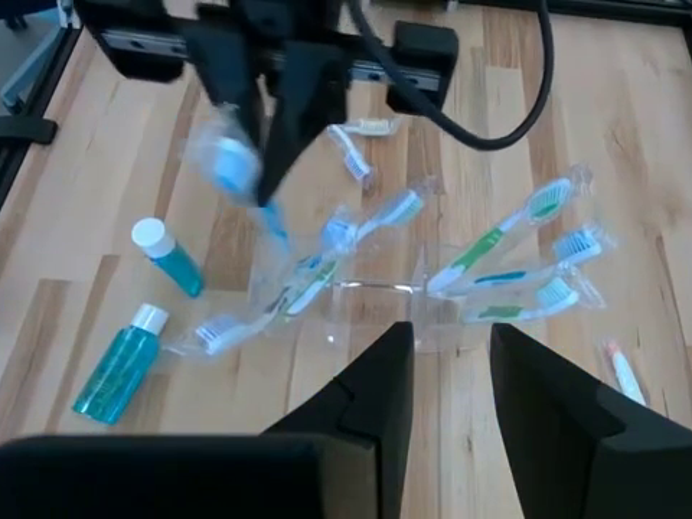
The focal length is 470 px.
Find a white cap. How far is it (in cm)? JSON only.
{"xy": [156, 242], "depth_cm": 32.2}
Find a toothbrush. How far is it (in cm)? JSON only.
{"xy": [547, 201], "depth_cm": 26.8}
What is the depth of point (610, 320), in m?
0.428
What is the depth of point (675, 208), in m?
0.488
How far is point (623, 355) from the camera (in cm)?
41.5
